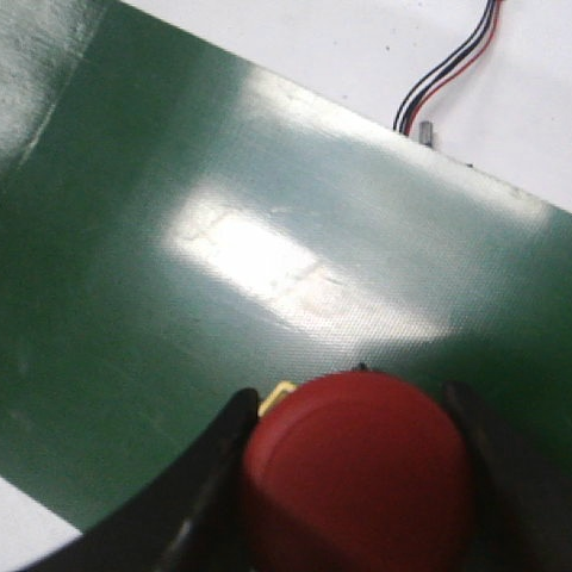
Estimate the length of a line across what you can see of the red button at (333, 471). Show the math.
True size: about 3.3 cm
Edge pixels: (243, 471), (470, 471)
Size in pixels = 470 - 243 = 227 px
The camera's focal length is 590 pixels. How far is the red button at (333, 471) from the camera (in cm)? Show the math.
Depth = focal length * true size / size in pixels = 590 * 3.3 / 227 = 8.6 cm
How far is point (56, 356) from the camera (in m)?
0.180
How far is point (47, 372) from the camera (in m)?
0.179
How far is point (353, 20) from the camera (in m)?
0.265
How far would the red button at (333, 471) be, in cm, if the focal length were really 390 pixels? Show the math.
Depth = focal length * true size / size in pixels = 390 * 3.3 / 227 = 5.7 cm
